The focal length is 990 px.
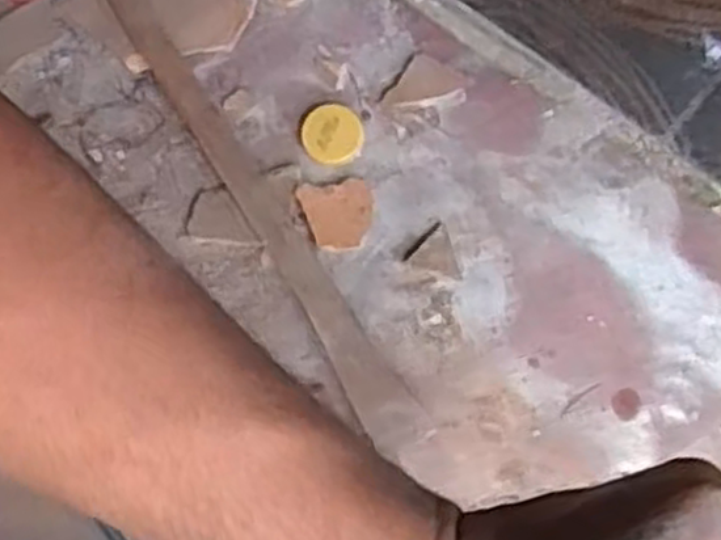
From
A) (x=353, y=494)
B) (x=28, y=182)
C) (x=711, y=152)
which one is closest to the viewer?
(x=28, y=182)

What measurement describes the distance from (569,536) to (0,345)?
0.529 feet

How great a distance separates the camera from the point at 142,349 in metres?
0.256

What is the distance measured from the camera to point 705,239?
0.627 metres

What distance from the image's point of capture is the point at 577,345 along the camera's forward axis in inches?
24.14

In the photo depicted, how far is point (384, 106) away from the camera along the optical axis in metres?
0.643

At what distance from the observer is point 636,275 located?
622mm

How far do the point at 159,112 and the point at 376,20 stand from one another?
0.517 ft

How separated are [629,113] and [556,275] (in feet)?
0.370

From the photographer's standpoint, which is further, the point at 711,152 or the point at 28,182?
the point at 711,152

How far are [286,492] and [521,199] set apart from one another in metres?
0.401

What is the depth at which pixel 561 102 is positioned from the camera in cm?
64.5

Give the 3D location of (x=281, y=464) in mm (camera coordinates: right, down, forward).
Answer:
(-21, 51, 266)

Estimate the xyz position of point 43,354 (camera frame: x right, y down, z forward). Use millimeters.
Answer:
(-77, 21, 243)

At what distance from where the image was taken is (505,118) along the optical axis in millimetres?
642

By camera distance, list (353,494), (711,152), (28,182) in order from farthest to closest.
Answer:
(711,152)
(353,494)
(28,182)

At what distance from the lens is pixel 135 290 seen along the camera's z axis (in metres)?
0.262

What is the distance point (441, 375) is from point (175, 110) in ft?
0.797

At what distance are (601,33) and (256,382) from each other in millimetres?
382

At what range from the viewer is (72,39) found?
66.4 centimetres

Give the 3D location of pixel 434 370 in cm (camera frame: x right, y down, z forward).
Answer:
(4.5, 6.1, 61.1)

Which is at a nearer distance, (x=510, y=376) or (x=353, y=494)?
(x=353, y=494)

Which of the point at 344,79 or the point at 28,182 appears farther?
the point at 344,79
